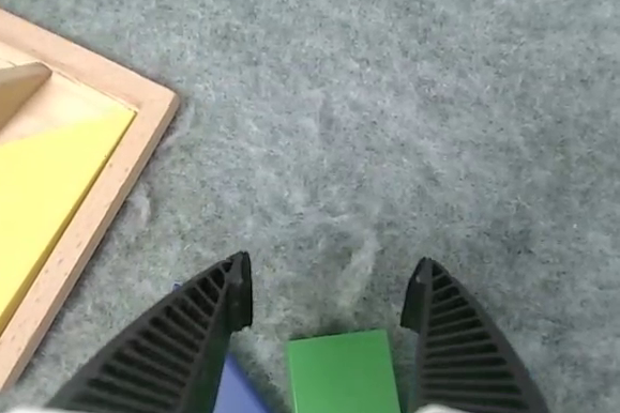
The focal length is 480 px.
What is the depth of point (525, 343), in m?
0.182
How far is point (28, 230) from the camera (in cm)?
18.7
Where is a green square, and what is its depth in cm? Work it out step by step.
Location: (345, 400)
Edge pixels: (292, 397), (396, 384)
Size in pixels = sqrt((396 - 292)**2 + (397 - 384)**2) = 105 px
True size ~ 3.7 cm
Depth = focal length * true size / size in pixels = 480 * 3.7 / 105 = 16.9 cm
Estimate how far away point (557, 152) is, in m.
0.199
